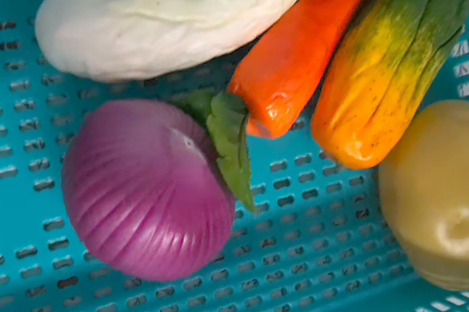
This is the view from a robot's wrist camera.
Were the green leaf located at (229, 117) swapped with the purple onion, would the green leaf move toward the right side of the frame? no
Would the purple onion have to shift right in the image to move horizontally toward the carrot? yes
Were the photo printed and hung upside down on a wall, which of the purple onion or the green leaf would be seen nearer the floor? the green leaf
